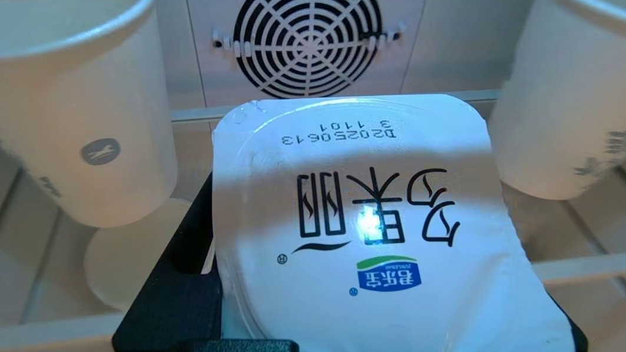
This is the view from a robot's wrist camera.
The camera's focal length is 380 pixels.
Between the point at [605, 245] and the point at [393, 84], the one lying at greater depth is the point at [393, 84].
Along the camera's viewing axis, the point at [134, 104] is 13 centimeters out.
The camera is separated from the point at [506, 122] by 16 centimeters.
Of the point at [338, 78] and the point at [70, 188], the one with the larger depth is the point at [338, 78].
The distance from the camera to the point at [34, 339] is 15 centimeters.
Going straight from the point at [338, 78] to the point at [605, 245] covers 16 centimeters.
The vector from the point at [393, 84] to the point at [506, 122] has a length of 9 centimeters.
